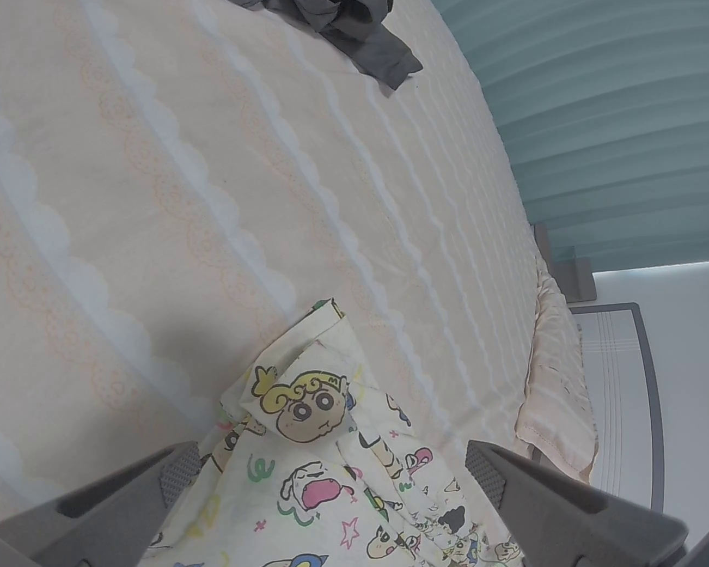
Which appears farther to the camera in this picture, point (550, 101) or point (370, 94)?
point (550, 101)

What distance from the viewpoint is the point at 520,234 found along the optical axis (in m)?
0.868

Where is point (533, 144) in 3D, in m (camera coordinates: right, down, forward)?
(0.852, -0.670, 1.162)

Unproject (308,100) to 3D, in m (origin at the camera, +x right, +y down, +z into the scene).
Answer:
(-0.034, -0.148, 0.206)

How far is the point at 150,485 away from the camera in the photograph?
0.053 metres

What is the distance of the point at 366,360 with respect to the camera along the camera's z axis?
7.52 inches

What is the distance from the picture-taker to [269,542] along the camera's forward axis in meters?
0.110

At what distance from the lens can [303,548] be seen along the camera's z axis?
0.125 metres

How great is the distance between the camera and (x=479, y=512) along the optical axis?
1.235ft

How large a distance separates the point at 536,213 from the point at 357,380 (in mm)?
1638

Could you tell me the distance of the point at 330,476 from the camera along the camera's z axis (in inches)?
6.13

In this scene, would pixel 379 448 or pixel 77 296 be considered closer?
pixel 77 296

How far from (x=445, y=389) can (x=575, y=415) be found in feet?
2.274

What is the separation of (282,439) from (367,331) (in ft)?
0.341

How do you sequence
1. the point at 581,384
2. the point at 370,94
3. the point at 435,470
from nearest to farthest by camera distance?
the point at 435,470 < the point at 370,94 < the point at 581,384

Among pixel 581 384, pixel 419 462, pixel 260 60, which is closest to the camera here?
pixel 260 60

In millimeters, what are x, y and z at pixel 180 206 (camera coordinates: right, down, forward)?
(-86, -40, 126)

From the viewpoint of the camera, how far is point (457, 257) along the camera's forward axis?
376 mm

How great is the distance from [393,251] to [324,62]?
19.2cm

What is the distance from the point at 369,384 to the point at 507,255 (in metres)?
0.583

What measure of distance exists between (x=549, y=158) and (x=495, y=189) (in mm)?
850

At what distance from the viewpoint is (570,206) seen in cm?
127.0

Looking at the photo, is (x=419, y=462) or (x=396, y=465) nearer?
(x=396, y=465)
